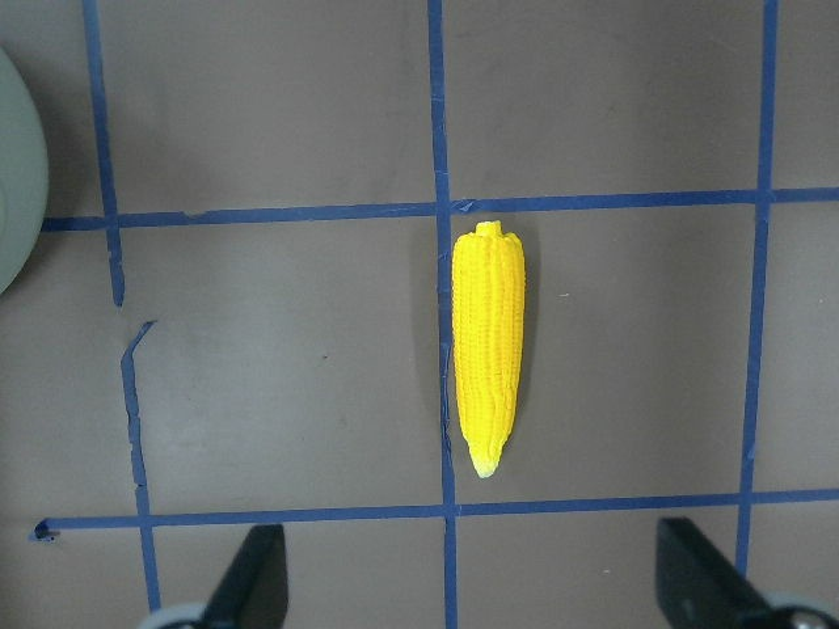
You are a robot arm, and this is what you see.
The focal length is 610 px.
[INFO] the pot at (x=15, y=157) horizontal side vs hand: left
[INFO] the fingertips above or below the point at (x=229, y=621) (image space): above
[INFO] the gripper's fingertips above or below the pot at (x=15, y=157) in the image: below
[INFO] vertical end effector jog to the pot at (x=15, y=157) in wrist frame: 13.5 centimeters up
